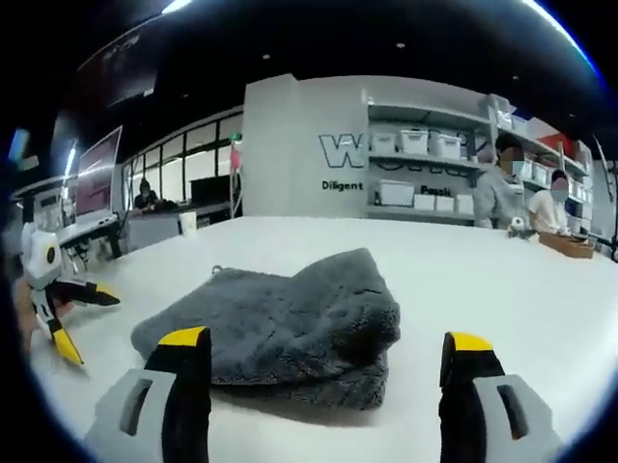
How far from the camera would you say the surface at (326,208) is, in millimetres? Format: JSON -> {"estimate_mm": 2673}
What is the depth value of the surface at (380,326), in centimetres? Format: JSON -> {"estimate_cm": 11.4}
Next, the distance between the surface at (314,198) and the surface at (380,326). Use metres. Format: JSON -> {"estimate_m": 2.622}
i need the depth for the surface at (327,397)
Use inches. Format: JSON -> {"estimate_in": 4.1}
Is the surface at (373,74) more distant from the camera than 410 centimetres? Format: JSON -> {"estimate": false}
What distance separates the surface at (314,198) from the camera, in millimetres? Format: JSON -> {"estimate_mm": 2659}
